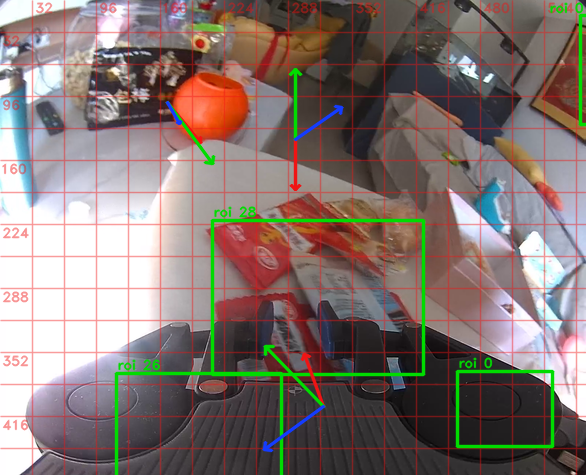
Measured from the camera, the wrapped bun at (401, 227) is 28 cm away.
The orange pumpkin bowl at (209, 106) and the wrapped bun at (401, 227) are 37 cm apart.
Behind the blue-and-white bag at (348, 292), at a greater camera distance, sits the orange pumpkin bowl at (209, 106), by 23 cm.
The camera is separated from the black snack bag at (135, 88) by 41 cm.
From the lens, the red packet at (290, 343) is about 17 cm away.
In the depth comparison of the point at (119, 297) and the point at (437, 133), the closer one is the point at (119, 297).
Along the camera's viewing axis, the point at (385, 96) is 159 cm out.
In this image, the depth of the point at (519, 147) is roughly 117 cm.
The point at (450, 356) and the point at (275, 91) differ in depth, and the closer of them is the point at (450, 356).
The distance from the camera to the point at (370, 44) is 223 cm.
